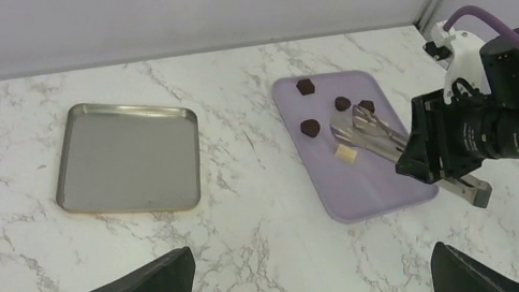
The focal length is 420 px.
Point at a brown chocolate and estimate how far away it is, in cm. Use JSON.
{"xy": [305, 86], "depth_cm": 76.9}
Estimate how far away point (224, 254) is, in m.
0.578
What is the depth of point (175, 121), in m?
0.666
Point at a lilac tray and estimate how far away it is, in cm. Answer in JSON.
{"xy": [357, 191], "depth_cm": 69.0}
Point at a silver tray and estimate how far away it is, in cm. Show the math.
Pixel: (129, 156)
Endpoints: (61, 158), (198, 158)
Size in pixels = 198 - 61 = 137 px
Physical size ≈ 18.8 cm
Distance from the camera = focal length * physical size / size in pixels = 420 * 18.8 / 137 = 57.6 cm
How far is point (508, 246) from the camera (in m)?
0.721
